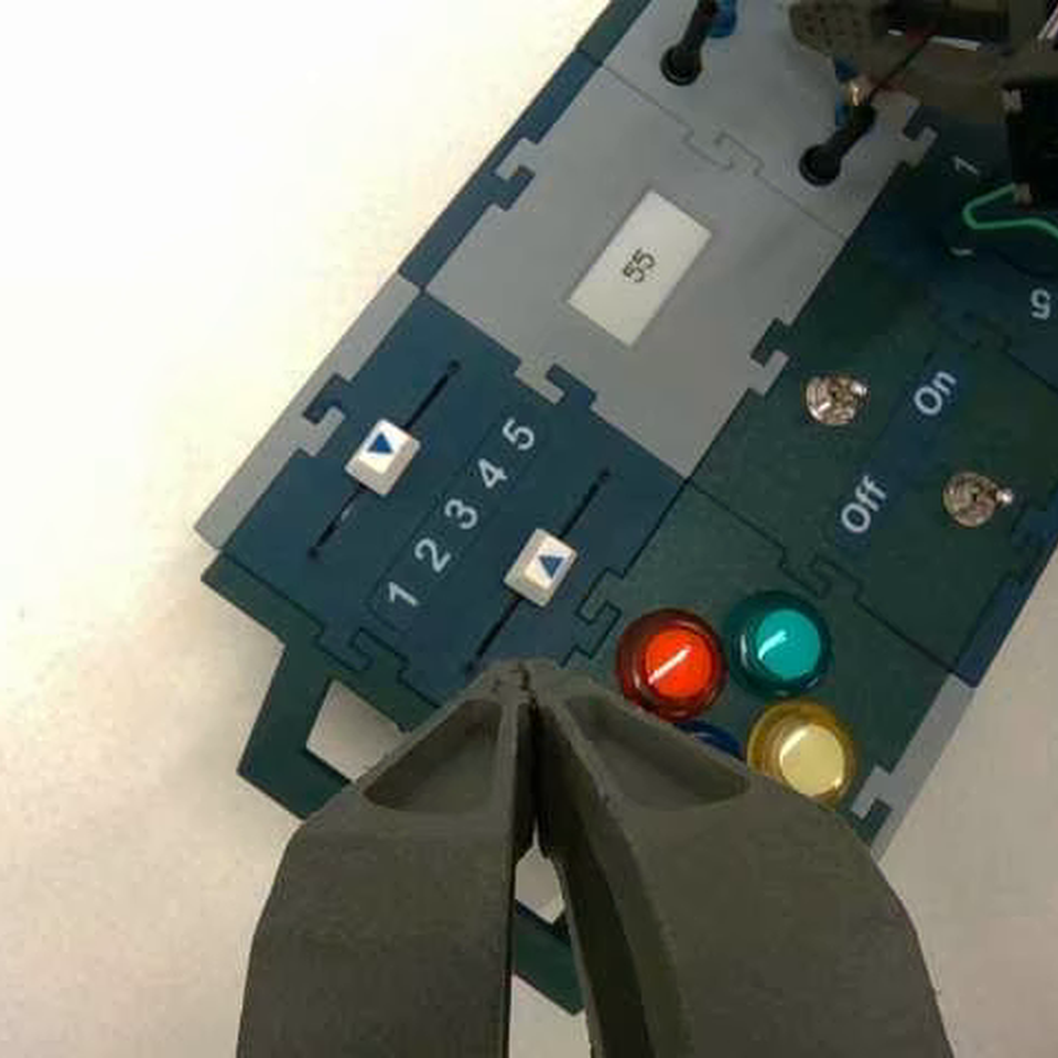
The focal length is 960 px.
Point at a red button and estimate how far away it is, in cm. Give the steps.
Location: (668, 660)
Endpoints: (618, 664), (724, 664)
Size in the image = 724 − 618 = 106 px
Actual size ≈ 3.1 cm
Distance from the camera = focal length × actual size / size in the image = 960 × 3.1 / 106 = 28.1 cm
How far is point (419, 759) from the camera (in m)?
0.099
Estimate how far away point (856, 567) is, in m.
0.295
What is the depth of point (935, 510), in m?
0.300
